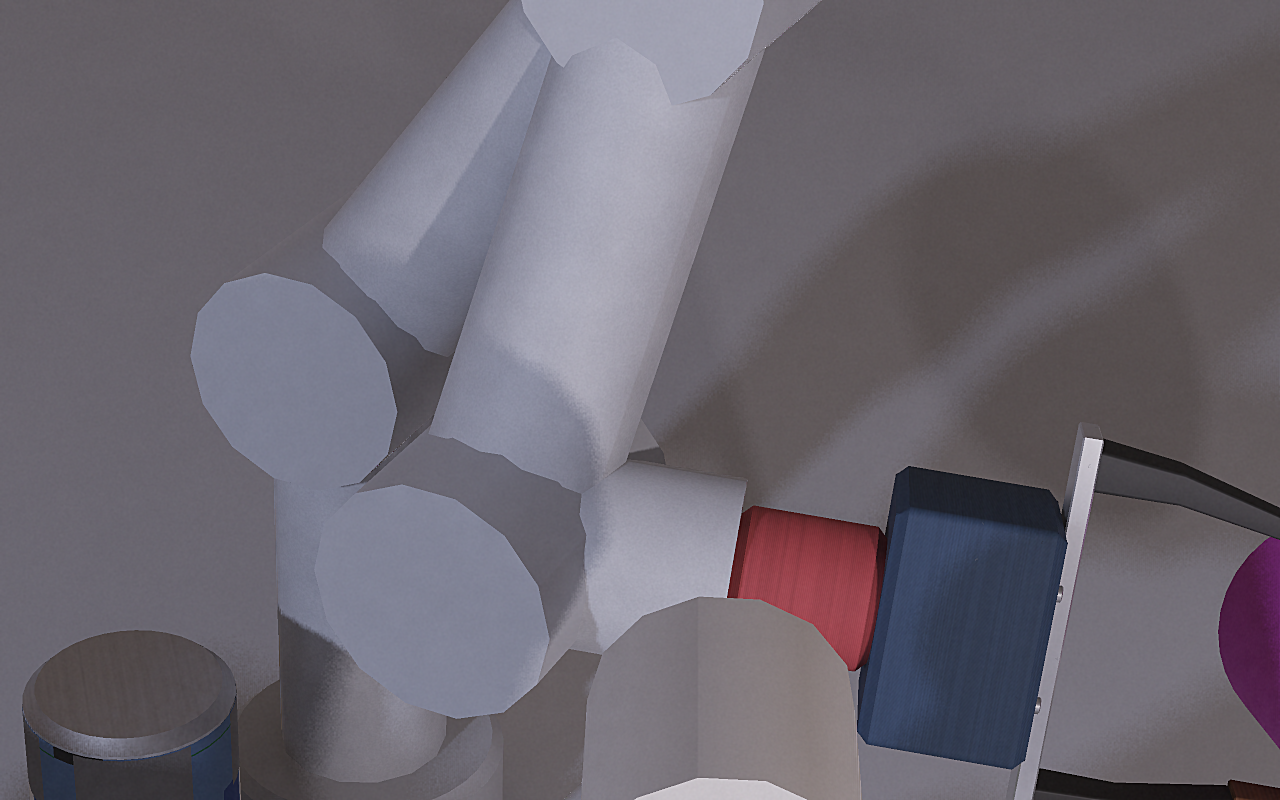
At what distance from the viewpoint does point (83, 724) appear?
0.854m

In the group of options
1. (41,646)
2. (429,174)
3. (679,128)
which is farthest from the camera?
(41,646)

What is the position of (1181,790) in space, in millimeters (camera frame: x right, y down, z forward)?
(160, 116, 829)

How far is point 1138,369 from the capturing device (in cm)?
133.1

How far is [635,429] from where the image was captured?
816 millimetres

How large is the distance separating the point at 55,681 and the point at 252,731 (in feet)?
0.449

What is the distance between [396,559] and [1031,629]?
18.1 cm

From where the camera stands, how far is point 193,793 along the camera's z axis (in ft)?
2.838

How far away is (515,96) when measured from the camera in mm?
818

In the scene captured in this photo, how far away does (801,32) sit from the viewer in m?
1.683

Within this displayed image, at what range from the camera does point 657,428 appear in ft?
4.153

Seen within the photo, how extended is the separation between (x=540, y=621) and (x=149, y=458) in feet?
1.591

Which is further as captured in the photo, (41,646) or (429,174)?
(41,646)

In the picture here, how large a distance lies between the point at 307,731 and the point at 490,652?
0.645ft

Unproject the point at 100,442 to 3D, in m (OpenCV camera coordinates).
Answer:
(-0.238, 0.019, 1.237)

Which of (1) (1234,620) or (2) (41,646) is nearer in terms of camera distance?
(1) (1234,620)

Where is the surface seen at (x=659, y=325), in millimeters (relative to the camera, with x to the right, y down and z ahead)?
(6, -21, 804)

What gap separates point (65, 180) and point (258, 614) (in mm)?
423

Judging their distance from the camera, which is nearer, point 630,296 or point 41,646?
point 630,296

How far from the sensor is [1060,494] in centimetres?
122.9

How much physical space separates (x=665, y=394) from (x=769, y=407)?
4.9 centimetres

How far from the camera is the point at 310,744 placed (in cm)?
97.3

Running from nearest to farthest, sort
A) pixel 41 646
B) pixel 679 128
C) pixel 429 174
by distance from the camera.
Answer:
1. pixel 679 128
2. pixel 429 174
3. pixel 41 646
